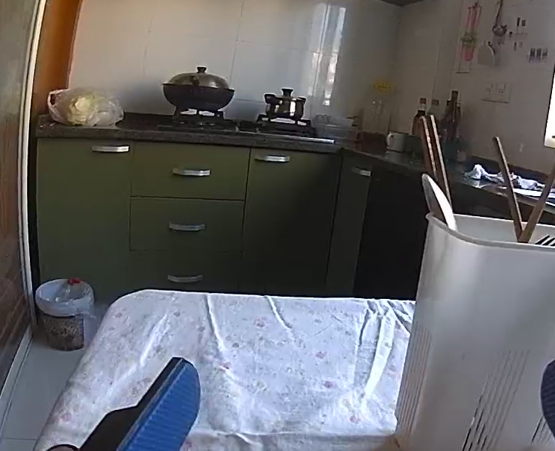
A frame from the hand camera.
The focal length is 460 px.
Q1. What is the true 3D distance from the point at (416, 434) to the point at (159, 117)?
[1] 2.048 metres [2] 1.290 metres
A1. [1] 2.048 metres

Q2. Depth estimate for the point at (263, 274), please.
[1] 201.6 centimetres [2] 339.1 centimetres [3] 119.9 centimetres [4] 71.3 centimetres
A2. [1] 201.6 centimetres

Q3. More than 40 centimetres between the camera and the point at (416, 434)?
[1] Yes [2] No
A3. [2] No

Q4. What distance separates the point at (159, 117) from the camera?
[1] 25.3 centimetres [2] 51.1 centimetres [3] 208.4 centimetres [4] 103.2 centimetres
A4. [3] 208.4 centimetres

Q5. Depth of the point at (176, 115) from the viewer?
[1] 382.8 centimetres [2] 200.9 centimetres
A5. [2] 200.9 centimetres

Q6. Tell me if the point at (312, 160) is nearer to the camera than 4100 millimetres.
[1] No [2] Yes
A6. [2] Yes

